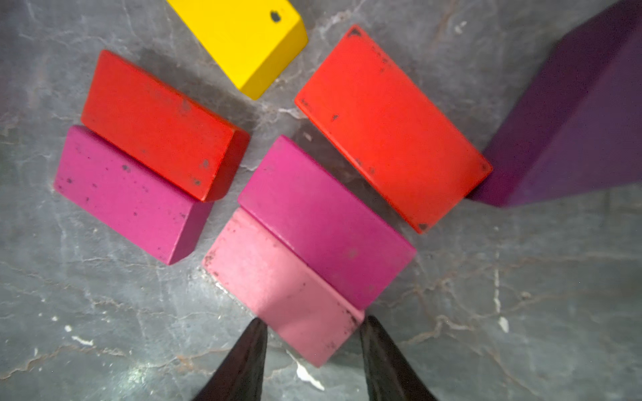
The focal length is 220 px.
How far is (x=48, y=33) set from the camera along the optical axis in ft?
0.338

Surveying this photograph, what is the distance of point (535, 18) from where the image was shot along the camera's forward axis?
0.075m

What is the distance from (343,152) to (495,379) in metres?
0.106

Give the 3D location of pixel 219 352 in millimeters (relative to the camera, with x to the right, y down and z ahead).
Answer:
(-47, 70, 110)

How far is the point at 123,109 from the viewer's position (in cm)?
8.6

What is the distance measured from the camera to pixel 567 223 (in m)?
0.081

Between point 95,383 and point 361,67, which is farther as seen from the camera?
point 95,383

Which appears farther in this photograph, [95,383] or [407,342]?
[95,383]

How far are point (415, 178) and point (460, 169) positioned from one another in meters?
0.014

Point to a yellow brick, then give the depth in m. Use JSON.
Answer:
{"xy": [243, 37], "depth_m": 0.075}

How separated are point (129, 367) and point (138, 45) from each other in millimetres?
150

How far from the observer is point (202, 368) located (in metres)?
0.113

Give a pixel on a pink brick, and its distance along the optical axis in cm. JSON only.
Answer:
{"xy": [278, 288], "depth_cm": 8.4}

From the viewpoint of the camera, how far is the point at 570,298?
0.084 meters

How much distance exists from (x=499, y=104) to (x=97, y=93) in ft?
0.490

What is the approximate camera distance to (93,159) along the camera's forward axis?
0.090 metres

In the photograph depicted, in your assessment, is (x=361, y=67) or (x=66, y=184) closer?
(x=361, y=67)

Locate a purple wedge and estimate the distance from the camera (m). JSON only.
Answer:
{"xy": [572, 121], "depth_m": 0.053}

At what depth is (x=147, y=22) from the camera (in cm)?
9.5

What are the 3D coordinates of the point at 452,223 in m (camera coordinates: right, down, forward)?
(0.053, 0.009, 0.087)
